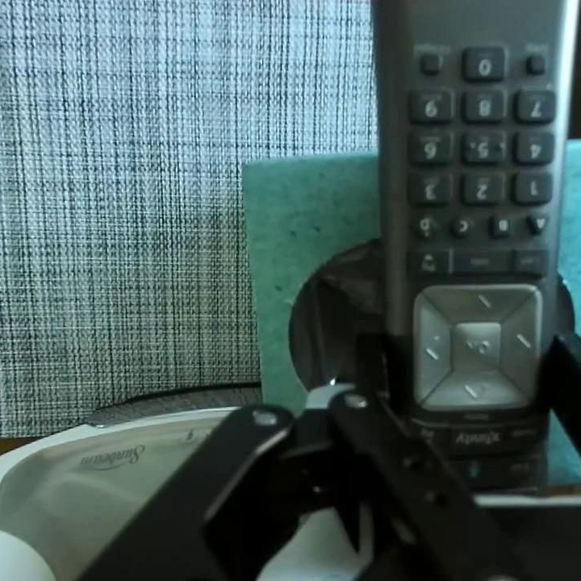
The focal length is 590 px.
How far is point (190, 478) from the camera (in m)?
0.10
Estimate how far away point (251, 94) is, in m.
0.29
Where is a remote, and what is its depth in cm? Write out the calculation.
Position in the image: (472, 57)
Edge pixels: (384, 244), (558, 244)
Size in the image = 558 - 384 = 174 px
Actual size ≈ 4.3 cm
Depth = focal length × actual size / size in the image = 590 × 4.3 / 174 = 14.6 cm
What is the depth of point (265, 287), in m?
0.19
